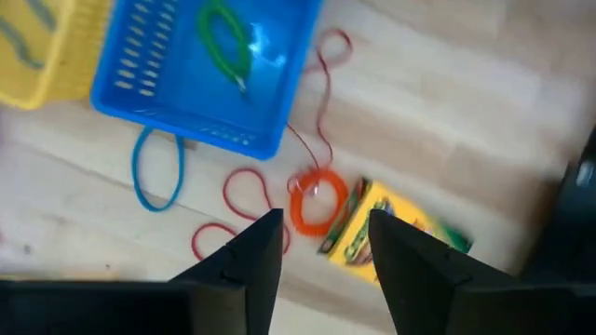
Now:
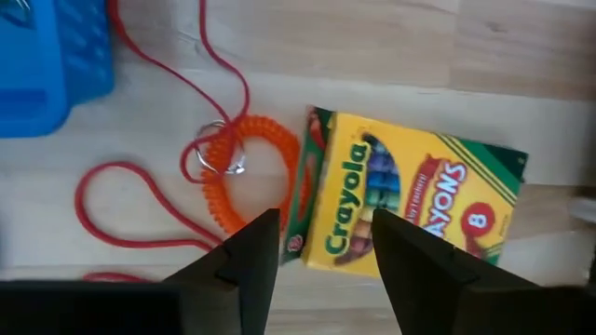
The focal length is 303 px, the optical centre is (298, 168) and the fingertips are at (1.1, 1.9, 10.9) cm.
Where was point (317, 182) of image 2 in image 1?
[350, 215]
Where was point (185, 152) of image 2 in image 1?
[291, 178]
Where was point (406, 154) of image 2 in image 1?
[404, 214]
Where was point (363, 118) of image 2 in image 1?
[386, 188]
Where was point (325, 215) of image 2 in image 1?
[349, 234]
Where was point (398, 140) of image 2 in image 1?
[401, 207]
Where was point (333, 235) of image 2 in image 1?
[350, 247]
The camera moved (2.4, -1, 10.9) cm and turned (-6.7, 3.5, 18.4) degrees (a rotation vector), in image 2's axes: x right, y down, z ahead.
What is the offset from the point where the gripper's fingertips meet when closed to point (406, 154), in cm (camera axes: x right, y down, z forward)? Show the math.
In image 1: (404, 214)
Lens distortion: small
With the camera's turn undone = (404, 214) rotated by (6.7, -3.5, -18.4) degrees = (387, 146)
Disparity in x = 387 - 406 = -19 px
Pixels from centre = 387 - 298 = 89 px
Depth = (focal length * move right - pixels from centre * move ahead) / disparity = (303 * 2.4 - 89 * 10.9) / (-19) = (727.2 - 970.1) / (-19) = -242.9 / (-19) = 12.8 cm
Right of the camera = (x - centre x) * depth / focal length = (406 - 298) * 12.8 / 303 = 4.6 cm
Down from the camera = (y - centre y) * depth / focal length = (154 - 168) * 12.8 / 303 = -0.6 cm
Offset = (right, down, depth) - fingertips = (4.6, -0.6, 12.8) - (1.1, 1.9, 10.9) = (3.5, -2.5, 1.9) cm
Would the fingertips close on that exact spot? no
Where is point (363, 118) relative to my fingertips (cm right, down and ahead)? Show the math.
In image 1: (386, 188)
Lens distortion: small
With the camera's turn undone = (386, 188) rotated by (6.7, -3.5, -18.4) degrees = (363, 128)
Disparity in y = 128 - 118 = 10 px
Pixels from centre = 128 - 168 = -40 px
Depth = (focal length * move down - pixels from centre * move ahead) / disparity = (303 * (-1) - (-40) * 10.9) / 10 = (-303 - (-436)) / 10 = 133 / 10 = 13.3 cm
Right of the camera = (x - centre x) * depth / focal length = (363 - 298) * 13.3 / 303 = 2.9 cm
Down from the camera = (y - centre y) * depth / focal length = (118 - 168) * 13.3 / 303 = -2.2 cm
Offset = (right, down, depth) - fingertips = (2.9, -2.2, 13.3) - (1.1, 1.9, 10.9) = (1.8, -4.1, 2.4) cm
Would the fingertips close on that exact spot? no
